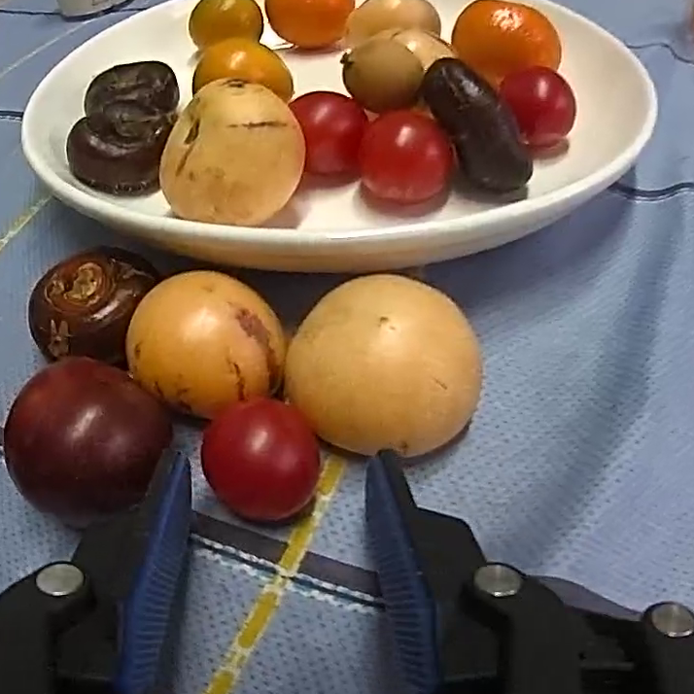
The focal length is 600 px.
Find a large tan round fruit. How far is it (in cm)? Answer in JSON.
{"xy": [384, 366], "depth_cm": 12.5}
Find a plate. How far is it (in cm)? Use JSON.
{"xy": [611, 72], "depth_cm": 20.6}
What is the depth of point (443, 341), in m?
0.128
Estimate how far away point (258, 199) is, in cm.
16.8
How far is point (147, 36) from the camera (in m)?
0.286
